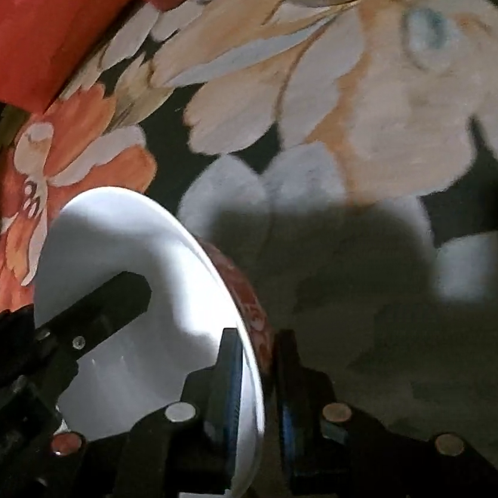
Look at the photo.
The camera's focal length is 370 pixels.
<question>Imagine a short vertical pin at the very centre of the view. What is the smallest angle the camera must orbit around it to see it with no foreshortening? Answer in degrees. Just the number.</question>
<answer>63</answer>
